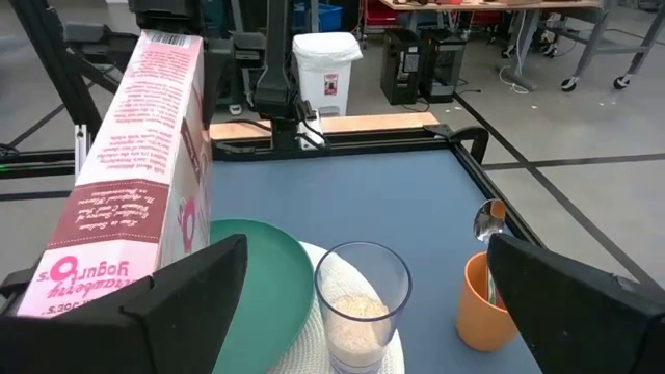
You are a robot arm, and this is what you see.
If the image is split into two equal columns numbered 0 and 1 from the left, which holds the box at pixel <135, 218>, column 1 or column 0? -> column 0
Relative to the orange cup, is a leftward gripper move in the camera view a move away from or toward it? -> away from
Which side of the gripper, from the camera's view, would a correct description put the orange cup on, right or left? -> right
